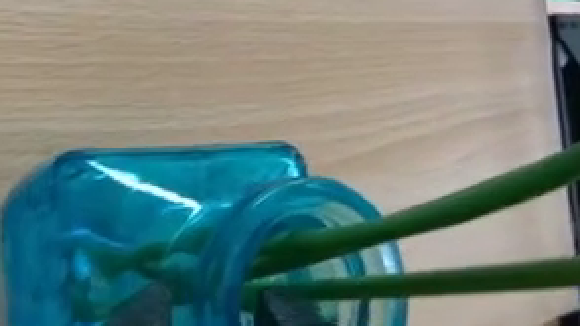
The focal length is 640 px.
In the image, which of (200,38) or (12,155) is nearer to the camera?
(12,155)

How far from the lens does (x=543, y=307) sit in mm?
658

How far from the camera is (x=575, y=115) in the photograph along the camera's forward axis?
0.698 metres

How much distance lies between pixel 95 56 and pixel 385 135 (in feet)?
0.493

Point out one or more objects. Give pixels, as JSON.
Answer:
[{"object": "tulip stems", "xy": [478, 202]}]

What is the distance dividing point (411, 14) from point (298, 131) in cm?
9.9

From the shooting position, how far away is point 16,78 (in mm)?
209

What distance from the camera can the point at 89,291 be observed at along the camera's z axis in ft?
0.458

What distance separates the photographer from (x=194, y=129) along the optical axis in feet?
0.831

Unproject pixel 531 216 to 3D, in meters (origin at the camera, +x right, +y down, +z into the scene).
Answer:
(0.134, 0.031, 0.393)

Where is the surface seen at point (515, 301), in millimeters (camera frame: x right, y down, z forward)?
(204, 129, 632)

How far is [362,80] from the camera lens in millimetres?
316

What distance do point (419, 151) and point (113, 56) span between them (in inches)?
6.59

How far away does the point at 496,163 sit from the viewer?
375 millimetres

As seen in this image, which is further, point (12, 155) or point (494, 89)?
point (494, 89)

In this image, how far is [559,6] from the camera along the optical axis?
0.678 metres

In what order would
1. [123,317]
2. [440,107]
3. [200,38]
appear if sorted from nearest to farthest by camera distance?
[123,317], [200,38], [440,107]

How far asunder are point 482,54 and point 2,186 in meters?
0.273
